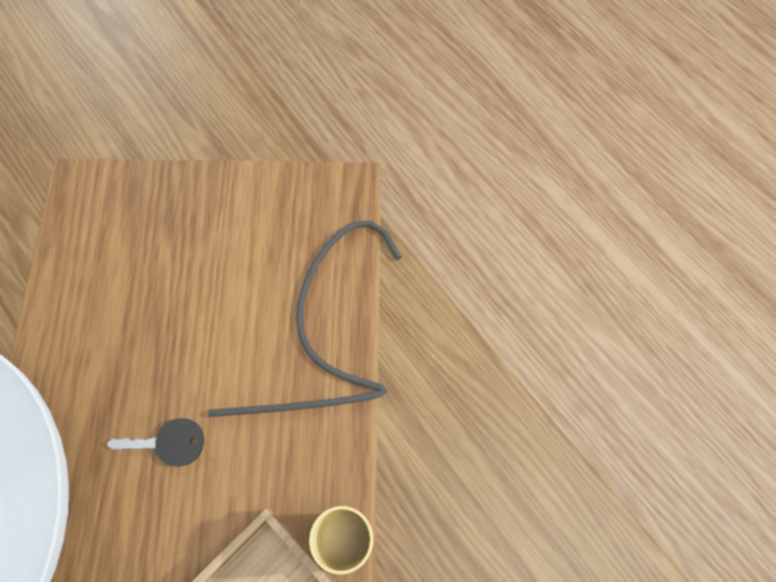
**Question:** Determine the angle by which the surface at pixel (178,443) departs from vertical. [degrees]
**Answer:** Around 90°

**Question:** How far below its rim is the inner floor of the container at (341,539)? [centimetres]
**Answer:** Around 4.9 cm

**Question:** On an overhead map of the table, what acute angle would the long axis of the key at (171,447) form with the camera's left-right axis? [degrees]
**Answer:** Around 11°

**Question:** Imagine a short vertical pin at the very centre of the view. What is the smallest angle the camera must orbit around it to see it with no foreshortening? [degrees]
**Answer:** Around 69°

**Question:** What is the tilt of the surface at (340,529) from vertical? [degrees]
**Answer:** Around 90°

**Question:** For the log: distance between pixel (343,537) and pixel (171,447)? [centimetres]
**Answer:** Around 11.4 cm

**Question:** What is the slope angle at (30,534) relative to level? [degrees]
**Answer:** Around 31°

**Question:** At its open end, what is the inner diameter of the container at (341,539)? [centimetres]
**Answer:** Around 2.9 cm

